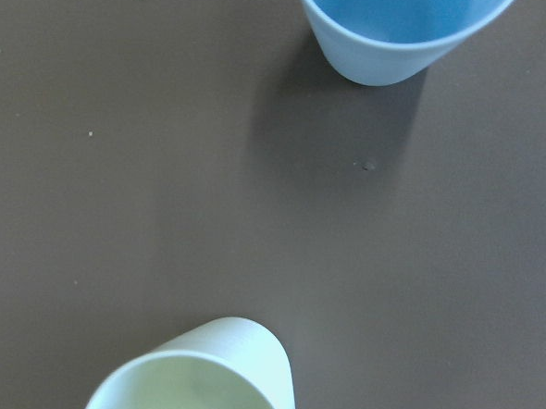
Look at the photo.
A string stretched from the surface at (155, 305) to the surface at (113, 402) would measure 71 mm.
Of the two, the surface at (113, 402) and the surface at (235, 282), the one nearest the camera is the surface at (113, 402).
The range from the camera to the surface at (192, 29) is 222 mm.
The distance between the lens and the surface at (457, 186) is 206 mm.
